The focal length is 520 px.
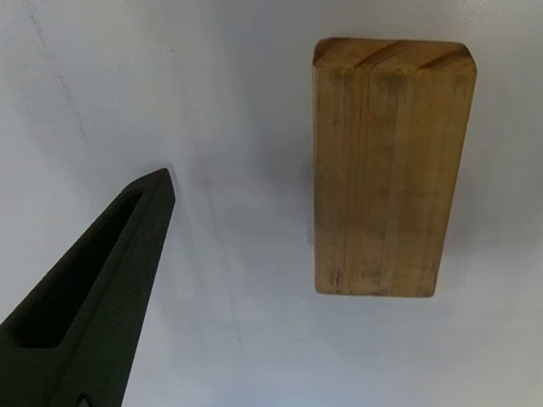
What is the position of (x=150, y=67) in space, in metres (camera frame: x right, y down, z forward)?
(-0.030, -0.034, 0.134)

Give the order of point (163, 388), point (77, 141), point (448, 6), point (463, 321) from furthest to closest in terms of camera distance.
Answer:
point (163, 388) → point (463, 321) → point (77, 141) → point (448, 6)

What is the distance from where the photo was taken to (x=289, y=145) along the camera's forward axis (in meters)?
0.143

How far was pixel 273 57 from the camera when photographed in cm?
12.9

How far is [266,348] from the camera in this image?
0.655 ft

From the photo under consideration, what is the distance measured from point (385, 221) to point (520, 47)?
0.053 metres

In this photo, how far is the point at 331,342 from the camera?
19.4cm

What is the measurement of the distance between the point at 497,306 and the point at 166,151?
0.122 metres

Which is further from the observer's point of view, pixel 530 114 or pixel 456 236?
pixel 456 236

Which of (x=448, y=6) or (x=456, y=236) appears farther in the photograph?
(x=456, y=236)

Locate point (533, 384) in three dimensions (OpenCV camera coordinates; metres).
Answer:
(0.108, 0.075, 0.203)

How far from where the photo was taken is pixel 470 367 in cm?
19.8

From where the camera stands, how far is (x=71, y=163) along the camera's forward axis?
0.509 feet

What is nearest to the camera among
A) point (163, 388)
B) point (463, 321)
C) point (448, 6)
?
point (448, 6)

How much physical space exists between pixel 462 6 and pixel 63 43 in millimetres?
96

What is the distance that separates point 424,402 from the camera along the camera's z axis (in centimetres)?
21.5

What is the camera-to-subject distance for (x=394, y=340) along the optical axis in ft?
0.625

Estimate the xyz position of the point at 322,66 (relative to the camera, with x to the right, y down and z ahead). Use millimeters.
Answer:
(10, -27, 103)

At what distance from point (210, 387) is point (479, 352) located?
11.0 centimetres

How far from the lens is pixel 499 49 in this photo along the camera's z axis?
12.0 cm

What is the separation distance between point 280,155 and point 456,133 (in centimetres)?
5.3

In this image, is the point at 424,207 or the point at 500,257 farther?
the point at 500,257

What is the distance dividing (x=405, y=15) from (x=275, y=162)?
5.2 cm
